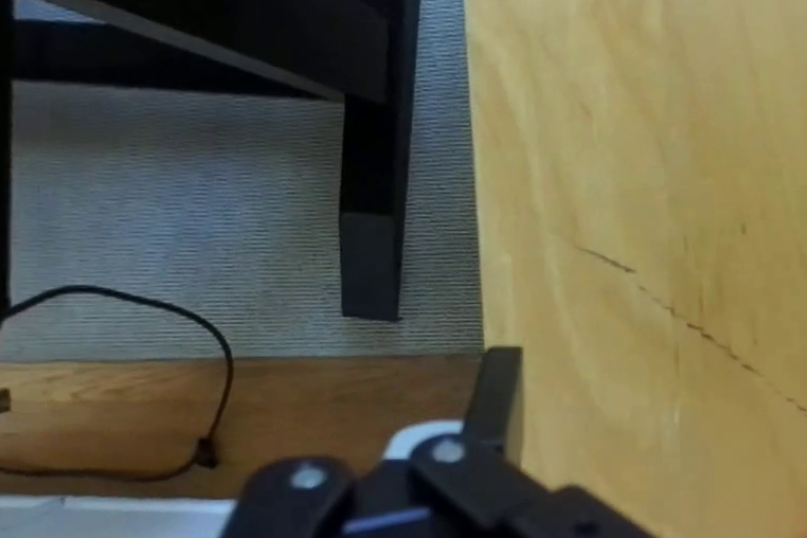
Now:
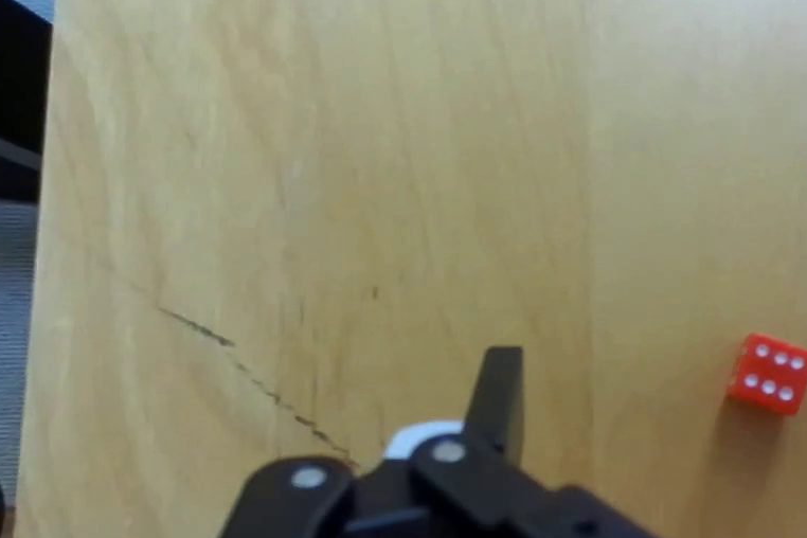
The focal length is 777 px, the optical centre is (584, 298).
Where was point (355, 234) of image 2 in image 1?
[724, 184]
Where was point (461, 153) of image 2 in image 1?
out of view
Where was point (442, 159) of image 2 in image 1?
[792, 120]
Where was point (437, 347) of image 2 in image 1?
[794, 270]
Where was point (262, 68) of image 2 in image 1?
[638, 51]
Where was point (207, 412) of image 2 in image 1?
[619, 321]
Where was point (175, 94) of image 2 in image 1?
[570, 77]
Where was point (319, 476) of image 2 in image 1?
on the gripper
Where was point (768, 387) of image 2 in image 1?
out of view
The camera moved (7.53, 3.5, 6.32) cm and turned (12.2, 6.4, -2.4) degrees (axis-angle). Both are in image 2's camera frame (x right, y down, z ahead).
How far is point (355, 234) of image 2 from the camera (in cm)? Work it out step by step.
Same point in image 1: (724, 184)
Lens distortion: small
Without the rotation = (724, 184) rotated by (-12.2, -6.4, 2.4) degrees = (636, 355)
Parallax in x = 636 - 355 = 281 px
Pixels from centre = 636 - 584 = 52 px
Depth = (focal length * move right - pixels from centre * move ahead) / parallax = (777 * 7.53 - 52 * 6.32) / 281 = (5850.81 - 328.64) / 281 = 5522.17 / 281 = 19.7 cm
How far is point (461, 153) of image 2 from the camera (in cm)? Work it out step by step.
Same point in image 1: out of view, so can't triangulate
Depth: about 19.8 cm
